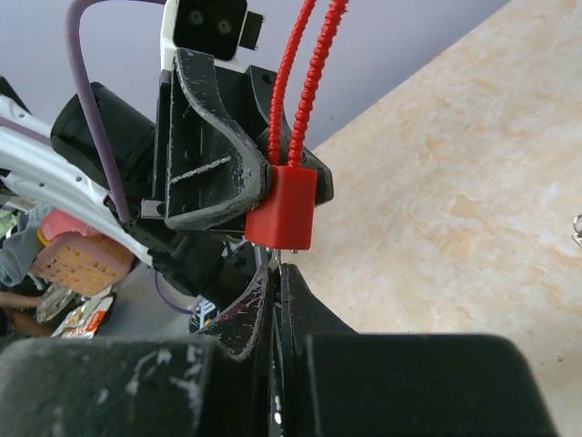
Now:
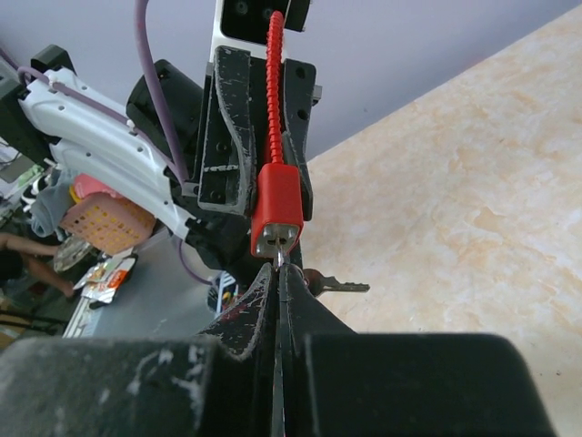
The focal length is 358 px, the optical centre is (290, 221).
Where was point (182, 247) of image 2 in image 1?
[158, 278]
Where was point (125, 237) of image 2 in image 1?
[102, 276]
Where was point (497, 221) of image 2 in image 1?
[475, 207]
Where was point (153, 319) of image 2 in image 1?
hidden
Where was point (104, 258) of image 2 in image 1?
[82, 301]
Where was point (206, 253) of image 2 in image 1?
[174, 282]
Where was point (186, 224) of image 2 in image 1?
[149, 252]
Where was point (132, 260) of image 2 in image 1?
[110, 299]
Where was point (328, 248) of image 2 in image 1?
[307, 260]
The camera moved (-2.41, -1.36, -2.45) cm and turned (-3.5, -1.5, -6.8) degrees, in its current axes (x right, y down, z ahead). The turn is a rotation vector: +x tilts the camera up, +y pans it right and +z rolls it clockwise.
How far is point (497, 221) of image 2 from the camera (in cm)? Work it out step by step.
Same point in image 1: (475, 207)
Lens distortion: small
Corrected for the turn = (475, 207) rotated by (3.5, 1.5, 6.8) degrees = (489, 208)
Shift in y = 208 − 221 = -13 px
Pixels from centre = 208 − 221 = -13 px
Depth = (focal length × move down − pixels from centre × move ahead) ÷ shift = (358 × (-1.36) − (-13) × (-2.45)) ÷ (-13) = (-486.88 − 31.85) ÷ (-13) = -518.73 ÷ (-13) = 39.9 cm
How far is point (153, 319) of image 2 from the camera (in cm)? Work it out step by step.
Same point in image 1: hidden, so can't triangulate
Depth ≈ 65.0 cm
